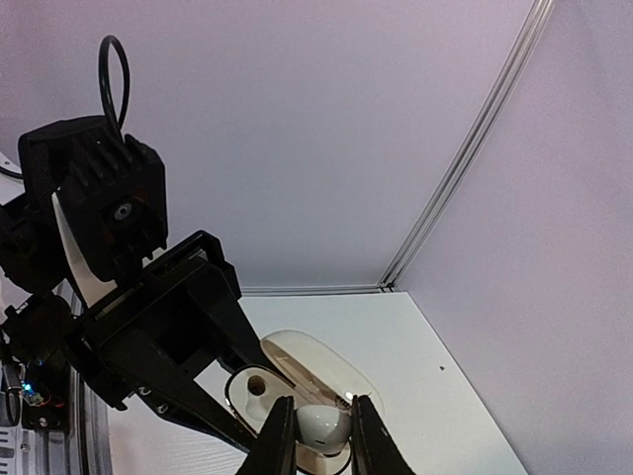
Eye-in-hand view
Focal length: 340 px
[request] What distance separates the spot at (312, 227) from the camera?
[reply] 0.694 m.
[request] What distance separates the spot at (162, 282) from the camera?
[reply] 0.148 m.
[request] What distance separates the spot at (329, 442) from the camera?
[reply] 0.079 m.
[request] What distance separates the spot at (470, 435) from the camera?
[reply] 0.535 m.
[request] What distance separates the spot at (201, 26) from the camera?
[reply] 0.378 m.
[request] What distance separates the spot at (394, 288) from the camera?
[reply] 0.906 m.
